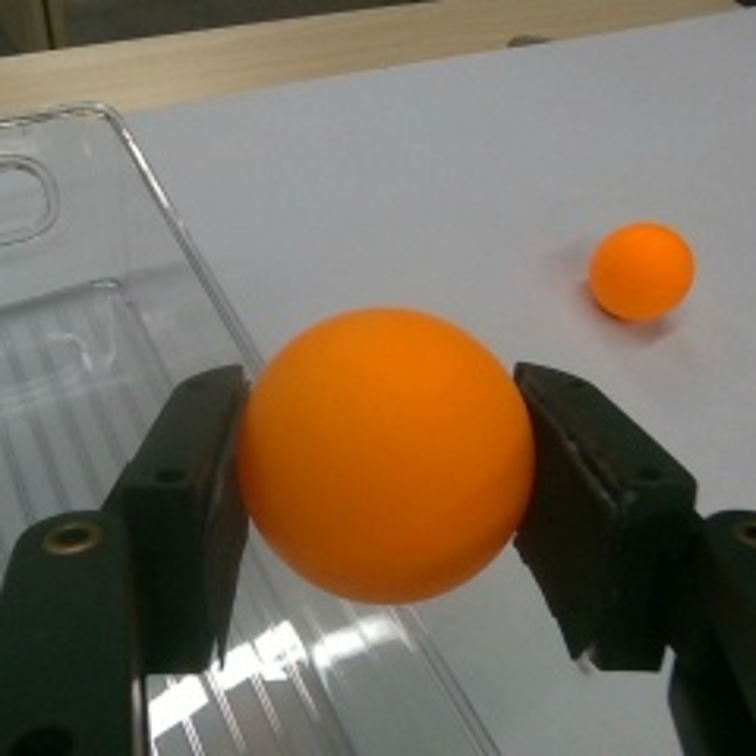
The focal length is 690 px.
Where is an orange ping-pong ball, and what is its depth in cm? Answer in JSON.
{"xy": [382, 436], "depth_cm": 6.9}
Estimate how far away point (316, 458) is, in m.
0.071
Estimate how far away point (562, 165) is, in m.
0.355
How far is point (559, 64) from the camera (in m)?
0.418
